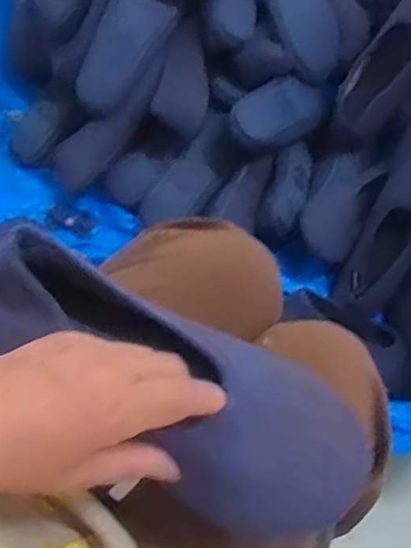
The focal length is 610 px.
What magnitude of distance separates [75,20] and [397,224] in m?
0.55

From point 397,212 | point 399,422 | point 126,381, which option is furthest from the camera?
point 397,212

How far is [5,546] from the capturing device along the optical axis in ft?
0.96

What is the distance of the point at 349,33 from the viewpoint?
97.5cm

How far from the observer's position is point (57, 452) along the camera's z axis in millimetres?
268

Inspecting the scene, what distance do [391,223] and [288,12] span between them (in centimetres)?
34.1

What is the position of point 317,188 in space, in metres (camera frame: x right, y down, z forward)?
(0.166, -0.125, 0.949)

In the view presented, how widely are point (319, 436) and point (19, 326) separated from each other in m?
0.18

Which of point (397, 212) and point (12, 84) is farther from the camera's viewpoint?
point (12, 84)

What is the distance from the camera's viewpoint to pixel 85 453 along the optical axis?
27.4 centimetres

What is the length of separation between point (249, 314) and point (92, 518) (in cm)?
19.5

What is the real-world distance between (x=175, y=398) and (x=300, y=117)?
72.3 cm

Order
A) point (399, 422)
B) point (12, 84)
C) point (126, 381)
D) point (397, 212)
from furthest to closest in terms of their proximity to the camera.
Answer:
point (12, 84), point (397, 212), point (399, 422), point (126, 381)

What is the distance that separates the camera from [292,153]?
0.94m

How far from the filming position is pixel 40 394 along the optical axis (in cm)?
26.5

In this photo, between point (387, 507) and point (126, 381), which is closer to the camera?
point (126, 381)

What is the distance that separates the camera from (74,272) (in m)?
0.38

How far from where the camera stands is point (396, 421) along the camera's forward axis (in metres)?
0.75

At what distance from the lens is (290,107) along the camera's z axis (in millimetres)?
932

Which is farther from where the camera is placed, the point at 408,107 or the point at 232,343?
the point at 408,107

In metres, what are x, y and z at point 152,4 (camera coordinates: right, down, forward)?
(-0.076, -0.369, 0.886)

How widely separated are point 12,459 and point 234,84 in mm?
737

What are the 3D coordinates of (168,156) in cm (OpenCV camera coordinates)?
(-5.7, -17.1, 92.5)
